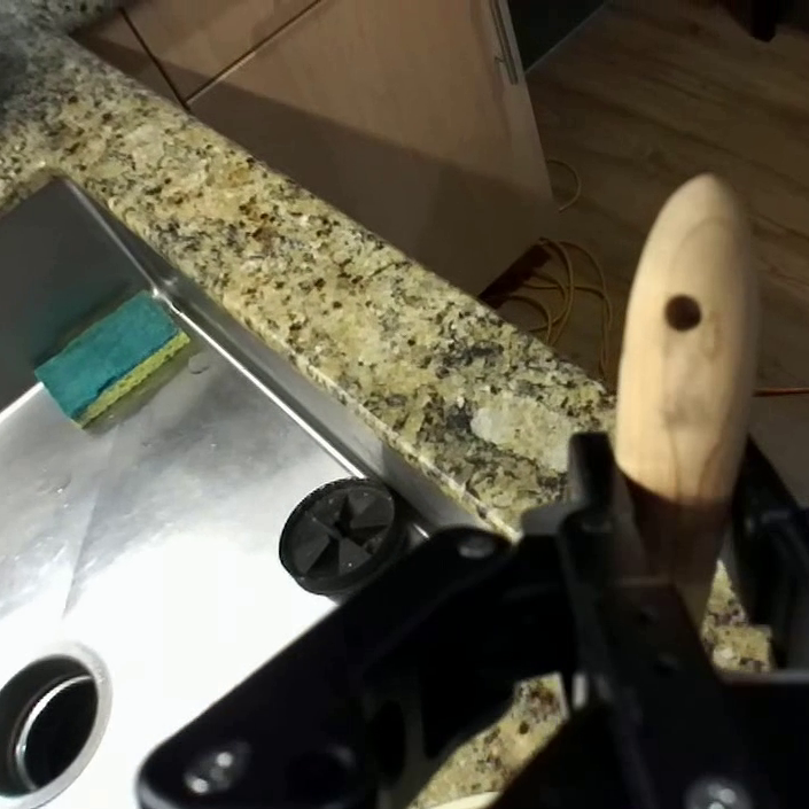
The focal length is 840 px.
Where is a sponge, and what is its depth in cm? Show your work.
Location: (113, 354)
Edge pixels: (55, 402), (170, 314)
Apparent span = sqrt((170 - 55)^2 + (402 - 314)^2) = 145 px
True span: about 11.3 cm
Distance from the camera = focal length * true span / apparent span = 840 * 11.3 / 145 = 65.5 cm
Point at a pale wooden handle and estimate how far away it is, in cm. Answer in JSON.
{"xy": [690, 368], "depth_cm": 13.7}
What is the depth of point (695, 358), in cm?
13.6
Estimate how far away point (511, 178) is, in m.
1.377
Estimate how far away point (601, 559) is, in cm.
12.4
